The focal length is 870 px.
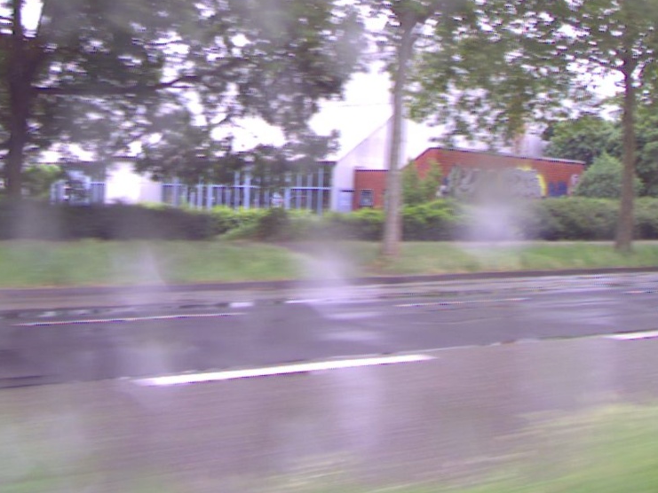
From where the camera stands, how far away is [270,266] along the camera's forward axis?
17.6 meters

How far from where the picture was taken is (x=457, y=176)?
4362cm

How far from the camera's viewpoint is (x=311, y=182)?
147ft

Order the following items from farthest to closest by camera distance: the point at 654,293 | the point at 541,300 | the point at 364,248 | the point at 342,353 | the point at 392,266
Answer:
the point at 364,248 → the point at 392,266 → the point at 654,293 → the point at 541,300 → the point at 342,353

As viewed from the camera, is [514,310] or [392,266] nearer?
[514,310]

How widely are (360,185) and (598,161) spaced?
43.9 feet

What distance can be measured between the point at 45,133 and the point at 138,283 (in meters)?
19.3

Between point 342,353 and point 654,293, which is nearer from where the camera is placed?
point 342,353

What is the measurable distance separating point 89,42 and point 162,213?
17.7 feet

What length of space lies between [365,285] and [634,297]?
4432mm

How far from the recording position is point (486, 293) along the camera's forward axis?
48.8 feet

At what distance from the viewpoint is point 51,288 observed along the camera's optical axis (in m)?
14.1

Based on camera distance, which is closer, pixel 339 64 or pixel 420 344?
pixel 420 344

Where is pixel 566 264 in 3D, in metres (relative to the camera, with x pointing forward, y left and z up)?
(23.13, -5.97, -0.43)

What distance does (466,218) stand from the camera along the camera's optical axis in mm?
34500

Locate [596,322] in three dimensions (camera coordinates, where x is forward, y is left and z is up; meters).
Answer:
(11.75, -3.40, -0.93)

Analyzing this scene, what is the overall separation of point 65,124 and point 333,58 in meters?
9.17

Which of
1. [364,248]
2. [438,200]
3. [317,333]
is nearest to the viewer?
[317,333]

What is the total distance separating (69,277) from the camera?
14620 millimetres

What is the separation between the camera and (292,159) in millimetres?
31105

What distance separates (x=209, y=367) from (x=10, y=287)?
757cm

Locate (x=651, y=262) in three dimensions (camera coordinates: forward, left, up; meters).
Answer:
(25.57, -8.89, -0.42)

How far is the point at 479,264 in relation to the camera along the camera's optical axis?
68.7 ft
